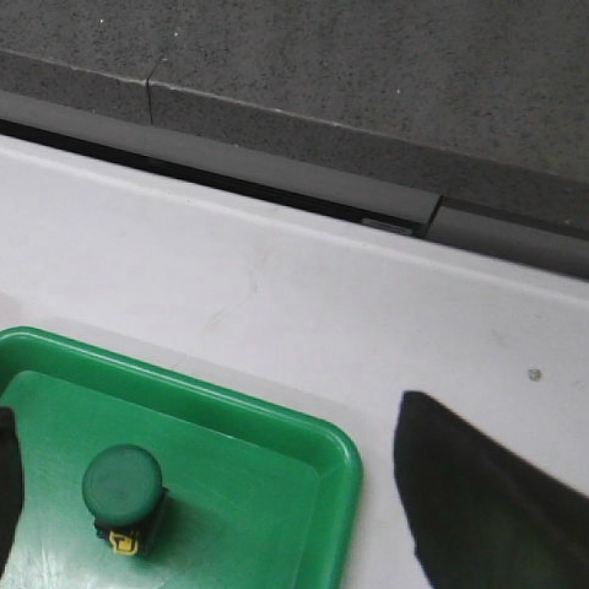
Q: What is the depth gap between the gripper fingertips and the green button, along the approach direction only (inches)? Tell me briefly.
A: About 5.4 in along the axis.
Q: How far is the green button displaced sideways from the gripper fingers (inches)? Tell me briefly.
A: 1.6 in to the left.
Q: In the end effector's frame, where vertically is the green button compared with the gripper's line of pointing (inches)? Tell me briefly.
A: Target offset 4.7 in down.
